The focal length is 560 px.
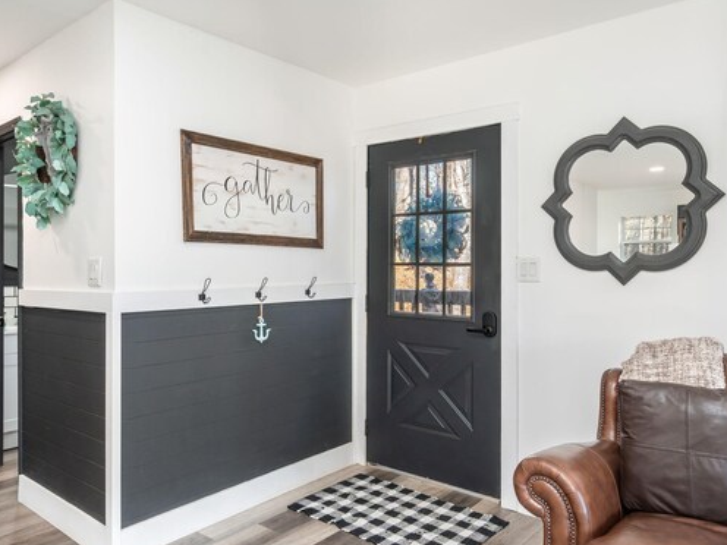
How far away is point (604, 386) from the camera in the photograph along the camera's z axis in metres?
2.18

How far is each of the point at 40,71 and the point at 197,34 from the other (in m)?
0.85

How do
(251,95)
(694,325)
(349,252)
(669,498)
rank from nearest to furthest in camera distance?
(669,498) → (694,325) → (251,95) → (349,252)

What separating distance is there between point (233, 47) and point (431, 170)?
1.25 meters

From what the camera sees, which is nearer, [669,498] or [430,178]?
[669,498]

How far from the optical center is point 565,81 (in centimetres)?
280

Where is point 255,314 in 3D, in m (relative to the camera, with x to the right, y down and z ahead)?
(-0.56, 0.22, 2.90)

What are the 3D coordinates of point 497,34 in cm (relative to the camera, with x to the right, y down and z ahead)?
(65, -116, 280)

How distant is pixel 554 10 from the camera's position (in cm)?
256

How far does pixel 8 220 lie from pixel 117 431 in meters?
3.01

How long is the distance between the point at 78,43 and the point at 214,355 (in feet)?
5.12

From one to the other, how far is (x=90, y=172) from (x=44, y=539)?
1.67m

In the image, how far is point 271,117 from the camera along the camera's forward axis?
3.06 meters

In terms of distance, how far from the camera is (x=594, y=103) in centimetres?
271

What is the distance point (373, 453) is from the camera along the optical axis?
11.5 feet

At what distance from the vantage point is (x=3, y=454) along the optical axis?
353 cm

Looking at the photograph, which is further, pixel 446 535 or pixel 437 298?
pixel 437 298

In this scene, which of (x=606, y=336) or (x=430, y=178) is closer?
(x=606, y=336)

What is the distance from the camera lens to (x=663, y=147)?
254 centimetres

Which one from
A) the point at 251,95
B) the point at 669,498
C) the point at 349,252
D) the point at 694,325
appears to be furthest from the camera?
the point at 349,252

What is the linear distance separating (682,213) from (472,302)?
106 cm

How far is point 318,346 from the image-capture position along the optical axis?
10.9 feet

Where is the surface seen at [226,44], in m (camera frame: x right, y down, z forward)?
(-0.69, -1.14, 2.82)
